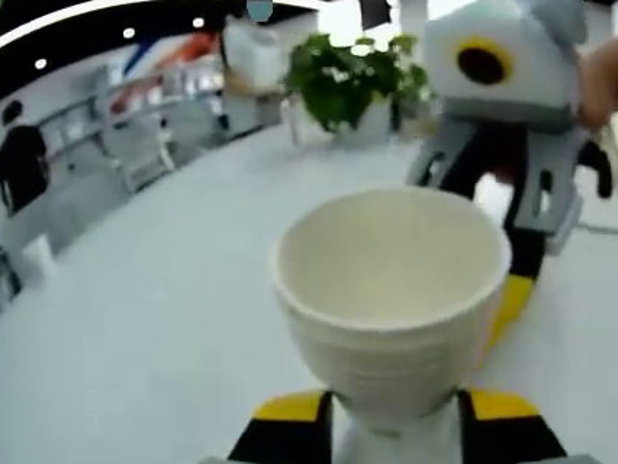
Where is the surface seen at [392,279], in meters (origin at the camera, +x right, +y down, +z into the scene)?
(0.036, 0.020, 0.128)

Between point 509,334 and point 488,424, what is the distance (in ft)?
0.531

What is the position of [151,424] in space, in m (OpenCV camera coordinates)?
(-0.140, 0.145, 0.192)

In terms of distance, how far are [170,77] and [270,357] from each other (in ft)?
12.923

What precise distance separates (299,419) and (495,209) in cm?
37.6

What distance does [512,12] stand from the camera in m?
0.089

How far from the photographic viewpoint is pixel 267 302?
293 millimetres

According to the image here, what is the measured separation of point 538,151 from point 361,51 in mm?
605

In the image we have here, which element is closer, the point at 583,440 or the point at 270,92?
the point at 583,440

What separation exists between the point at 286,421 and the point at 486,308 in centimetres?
7.0

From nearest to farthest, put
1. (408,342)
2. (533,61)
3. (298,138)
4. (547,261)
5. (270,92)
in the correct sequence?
(408,342) < (533,61) < (547,261) < (298,138) < (270,92)

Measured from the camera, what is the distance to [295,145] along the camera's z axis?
0.866 m

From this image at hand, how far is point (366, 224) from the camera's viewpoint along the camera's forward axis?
0.411 feet

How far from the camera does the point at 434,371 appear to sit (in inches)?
2.88

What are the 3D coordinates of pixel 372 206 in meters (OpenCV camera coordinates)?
(0.025, -0.010, 0.123)

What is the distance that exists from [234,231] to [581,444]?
1.514 ft

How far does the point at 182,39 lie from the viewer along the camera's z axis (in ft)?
14.404

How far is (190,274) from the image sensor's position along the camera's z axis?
1.217 ft

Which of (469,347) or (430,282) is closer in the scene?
(469,347)

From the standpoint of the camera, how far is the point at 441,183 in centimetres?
16.0

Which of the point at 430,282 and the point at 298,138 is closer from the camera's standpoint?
the point at 430,282

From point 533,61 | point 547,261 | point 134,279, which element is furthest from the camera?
point 134,279

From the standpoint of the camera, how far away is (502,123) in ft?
0.462
